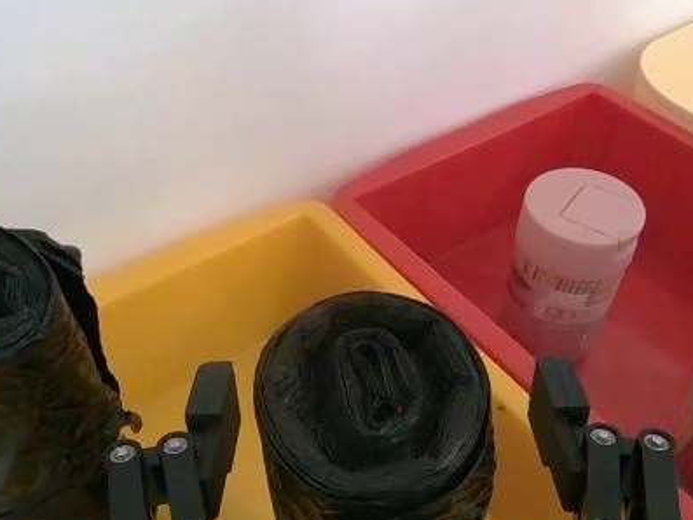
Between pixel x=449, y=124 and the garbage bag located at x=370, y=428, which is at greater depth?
Pixel x=449, y=124.
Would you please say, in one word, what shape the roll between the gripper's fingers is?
Cylinder
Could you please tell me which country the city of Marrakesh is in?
Morocco
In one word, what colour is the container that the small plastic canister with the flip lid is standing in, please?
Red
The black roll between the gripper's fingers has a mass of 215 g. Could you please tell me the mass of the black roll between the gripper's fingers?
215 g
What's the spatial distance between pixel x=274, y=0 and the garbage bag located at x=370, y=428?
0.182 metres.
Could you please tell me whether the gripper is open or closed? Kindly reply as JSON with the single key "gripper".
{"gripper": "open"}
